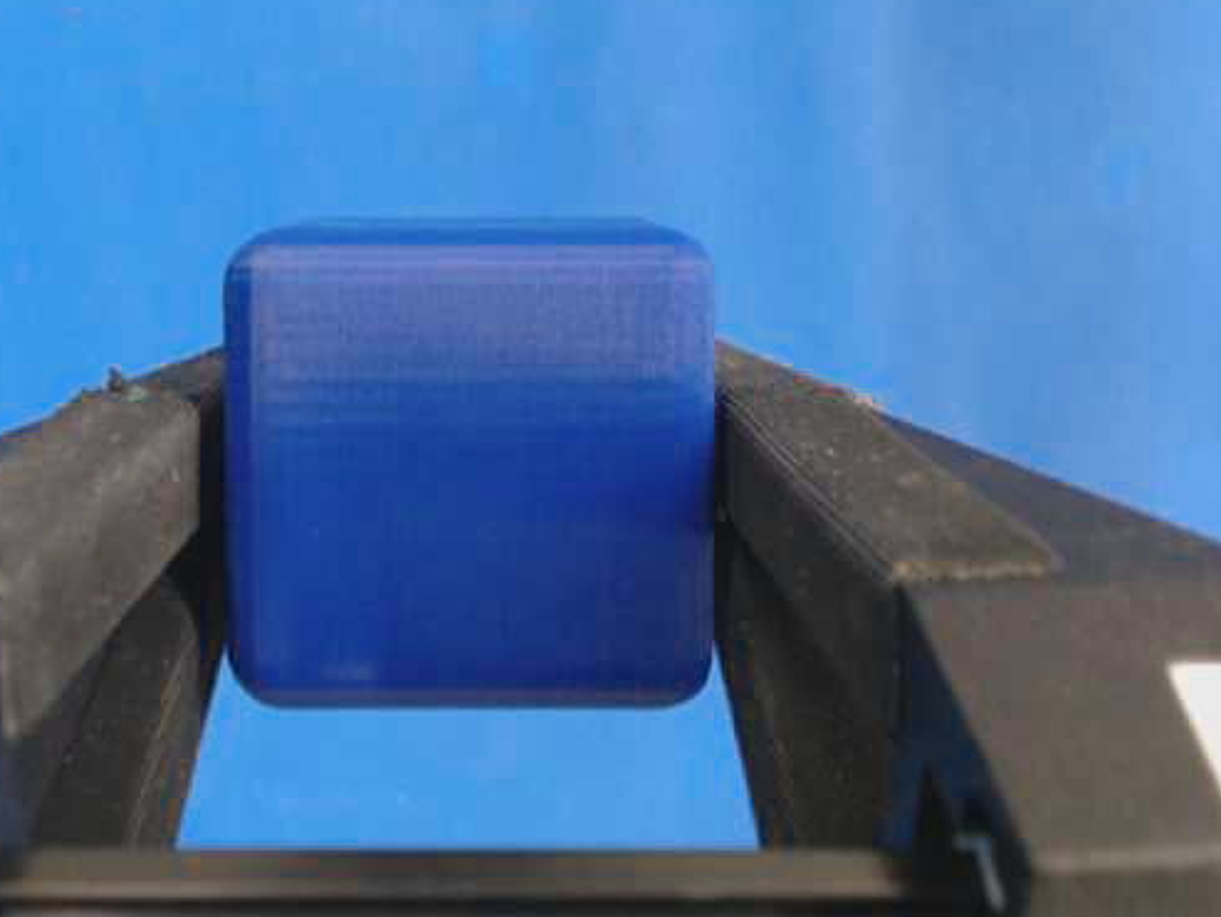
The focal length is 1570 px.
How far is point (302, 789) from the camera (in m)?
0.358
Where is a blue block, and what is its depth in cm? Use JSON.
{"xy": [465, 458], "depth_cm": 13.5}
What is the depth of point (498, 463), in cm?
13.5
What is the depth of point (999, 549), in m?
0.097
